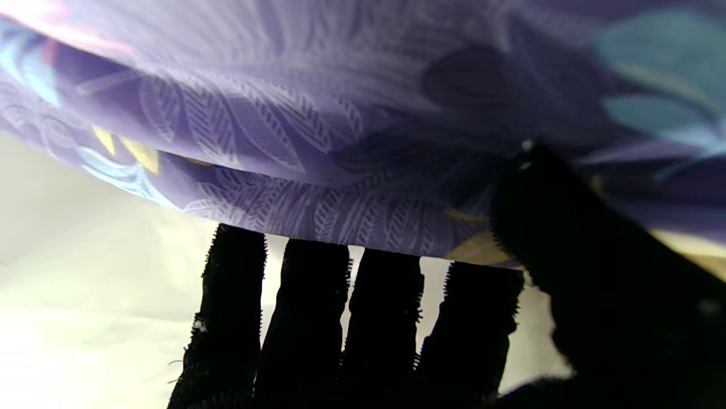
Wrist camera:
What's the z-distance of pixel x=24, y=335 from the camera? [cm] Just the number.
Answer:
42.9
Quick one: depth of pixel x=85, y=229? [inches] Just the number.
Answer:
17.4
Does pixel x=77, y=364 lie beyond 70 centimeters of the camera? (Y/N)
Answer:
N
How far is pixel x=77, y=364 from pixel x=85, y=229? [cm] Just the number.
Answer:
22.5
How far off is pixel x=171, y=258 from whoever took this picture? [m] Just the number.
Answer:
0.519
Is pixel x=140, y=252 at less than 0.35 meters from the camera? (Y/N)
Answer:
N
